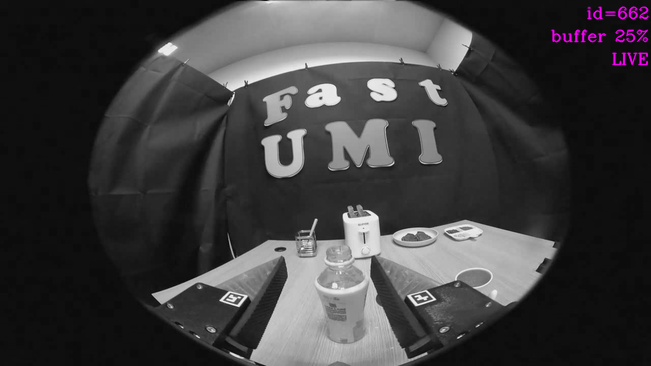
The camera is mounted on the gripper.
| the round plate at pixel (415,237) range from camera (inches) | 21 |
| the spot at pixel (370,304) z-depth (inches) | 9 |
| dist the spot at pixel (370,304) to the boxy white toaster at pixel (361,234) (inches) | 10 |
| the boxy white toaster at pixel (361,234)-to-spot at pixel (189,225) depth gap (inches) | 6 |
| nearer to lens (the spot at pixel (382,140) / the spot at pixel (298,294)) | spot at pixel (298,294) |
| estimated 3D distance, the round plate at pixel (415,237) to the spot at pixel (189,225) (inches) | 42 |
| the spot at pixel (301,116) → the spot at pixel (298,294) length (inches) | 37 |
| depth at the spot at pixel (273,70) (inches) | 40 |
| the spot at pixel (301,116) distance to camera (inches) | 34 |
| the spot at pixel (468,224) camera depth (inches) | 22 |
